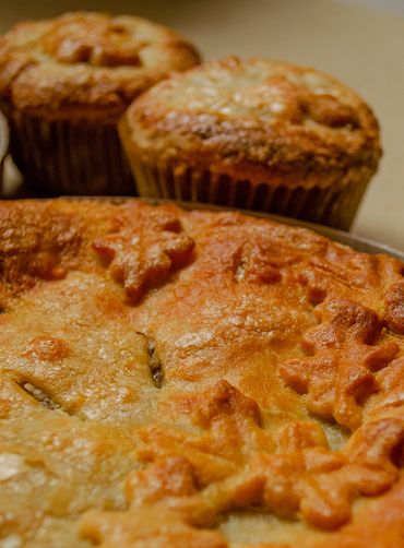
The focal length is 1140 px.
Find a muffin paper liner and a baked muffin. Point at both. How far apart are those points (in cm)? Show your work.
Muffin paper liner: at (250, 192), depth ≈ 34.3 cm
Baked muffin: at (256, 141), depth ≈ 33.5 cm
Gap in the image plane ≈ 1.4 cm
Depth gap = 34.3 − 33.5 = 0.8 cm
Total distance = √(gap in the image plane² + depth gap²) = √(1.4² + 0.8²) = 1.6 cm
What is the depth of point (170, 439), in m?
0.235
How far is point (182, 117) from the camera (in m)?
0.345
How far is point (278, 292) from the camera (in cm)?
26.9
